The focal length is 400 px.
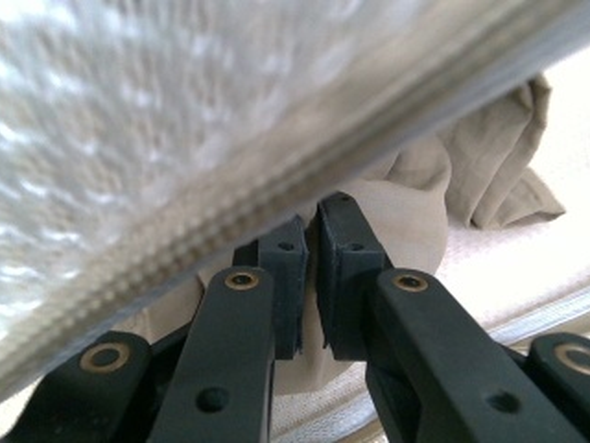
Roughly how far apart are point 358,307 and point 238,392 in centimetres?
4.1

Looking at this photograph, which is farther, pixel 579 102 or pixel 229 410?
pixel 579 102

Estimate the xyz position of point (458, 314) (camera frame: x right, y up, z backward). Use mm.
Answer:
(27, -15, -67)

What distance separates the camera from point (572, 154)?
17.4 cm

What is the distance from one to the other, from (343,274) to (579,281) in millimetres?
118

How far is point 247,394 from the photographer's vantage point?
0.172ft

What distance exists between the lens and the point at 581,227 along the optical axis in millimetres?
161

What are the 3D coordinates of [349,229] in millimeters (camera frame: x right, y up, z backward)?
(12, -2, -92)

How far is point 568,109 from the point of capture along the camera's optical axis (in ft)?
0.597

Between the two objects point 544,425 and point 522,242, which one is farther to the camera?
point 522,242

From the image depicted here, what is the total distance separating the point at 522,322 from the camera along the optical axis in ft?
0.452

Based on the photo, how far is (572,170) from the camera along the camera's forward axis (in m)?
0.171

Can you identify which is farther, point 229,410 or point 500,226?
point 500,226

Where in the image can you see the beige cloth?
(478, 174)

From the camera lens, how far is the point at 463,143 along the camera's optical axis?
149 mm

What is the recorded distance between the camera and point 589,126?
18.1 cm

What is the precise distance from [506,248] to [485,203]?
0.059 ft

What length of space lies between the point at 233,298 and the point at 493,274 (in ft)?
0.363
